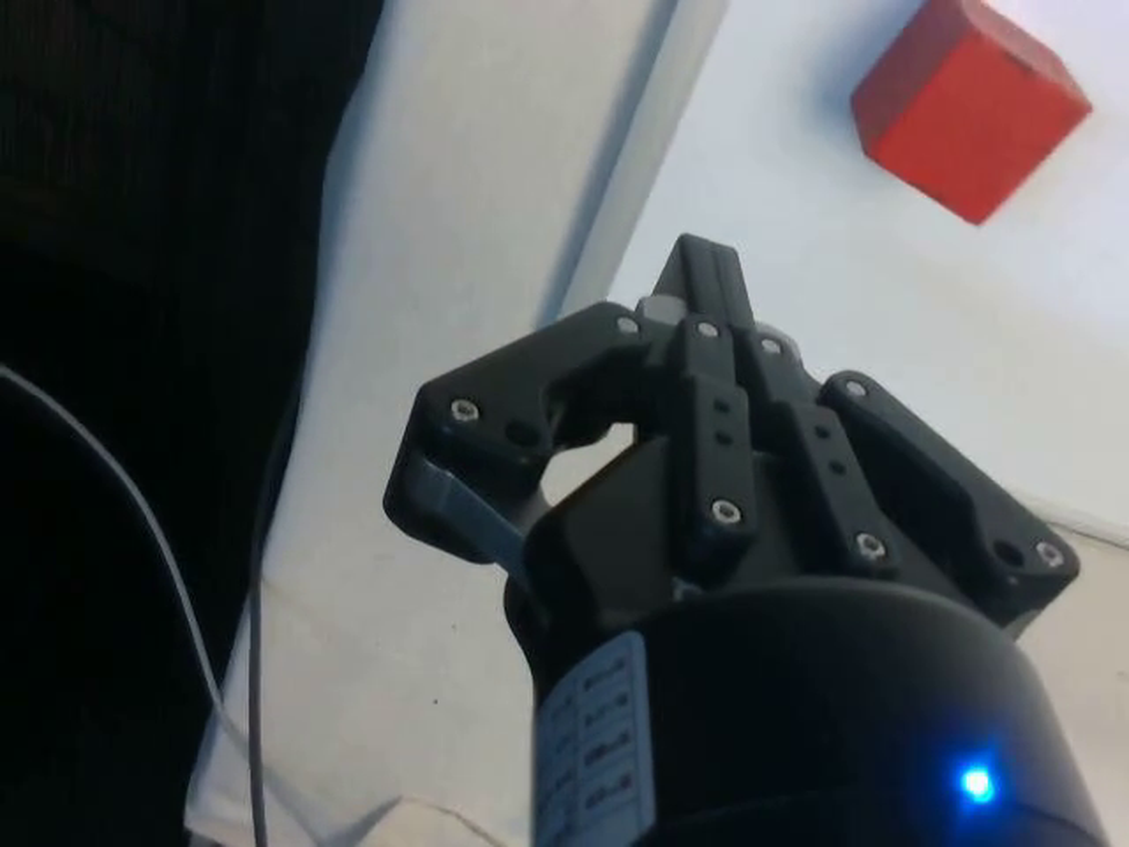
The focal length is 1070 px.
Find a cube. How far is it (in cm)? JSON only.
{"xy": [969, 104], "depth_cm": 33.4}
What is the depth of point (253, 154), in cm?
124.4
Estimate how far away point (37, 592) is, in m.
1.020
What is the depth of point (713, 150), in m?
0.408
